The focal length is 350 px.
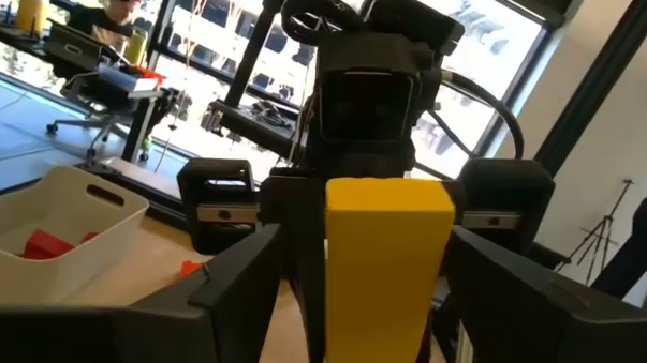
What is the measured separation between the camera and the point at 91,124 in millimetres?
3023

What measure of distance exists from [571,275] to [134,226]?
149.76 inches

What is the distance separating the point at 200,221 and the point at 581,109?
620 mm

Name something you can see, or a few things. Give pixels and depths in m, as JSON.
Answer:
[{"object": "block", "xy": [388, 274], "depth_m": 0.100}]

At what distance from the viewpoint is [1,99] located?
114.92 inches

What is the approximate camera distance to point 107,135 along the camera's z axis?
3.03m

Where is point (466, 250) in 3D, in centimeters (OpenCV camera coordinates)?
(3.6, 1.7, 8.7)

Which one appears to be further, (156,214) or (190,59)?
(190,59)

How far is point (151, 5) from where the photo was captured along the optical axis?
10.046 feet

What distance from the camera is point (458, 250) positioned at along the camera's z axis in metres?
0.09

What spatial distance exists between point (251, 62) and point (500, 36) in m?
2.95

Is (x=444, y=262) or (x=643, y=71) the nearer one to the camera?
(x=444, y=262)

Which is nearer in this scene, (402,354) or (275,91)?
(402,354)

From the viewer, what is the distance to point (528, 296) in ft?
0.21

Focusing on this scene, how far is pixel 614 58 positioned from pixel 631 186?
329.7cm

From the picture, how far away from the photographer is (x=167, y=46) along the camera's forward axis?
312.6 centimetres

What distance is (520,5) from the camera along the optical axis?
9.858 feet

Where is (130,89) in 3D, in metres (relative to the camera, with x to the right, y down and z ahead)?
(-1.008, -0.482, 1.807)
